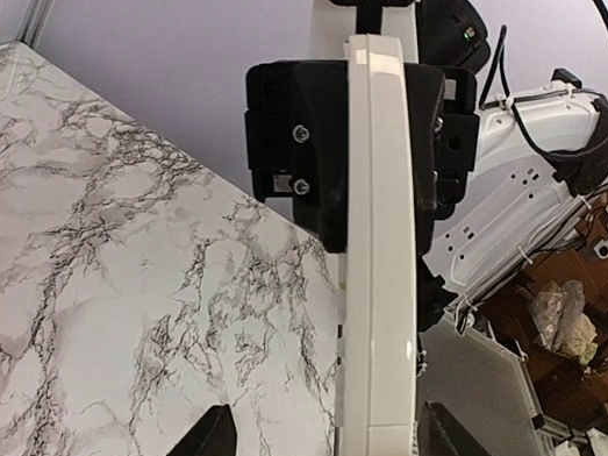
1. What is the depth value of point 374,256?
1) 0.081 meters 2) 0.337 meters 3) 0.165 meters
1
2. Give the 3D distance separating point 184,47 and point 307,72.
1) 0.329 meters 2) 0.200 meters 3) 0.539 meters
3
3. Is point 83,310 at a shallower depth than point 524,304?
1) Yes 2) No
1
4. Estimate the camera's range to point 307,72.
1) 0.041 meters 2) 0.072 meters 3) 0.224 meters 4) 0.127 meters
4
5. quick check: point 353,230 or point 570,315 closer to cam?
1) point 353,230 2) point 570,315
1
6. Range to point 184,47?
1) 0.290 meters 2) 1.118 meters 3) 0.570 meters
3
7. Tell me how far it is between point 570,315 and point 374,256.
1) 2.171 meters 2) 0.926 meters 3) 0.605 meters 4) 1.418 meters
1
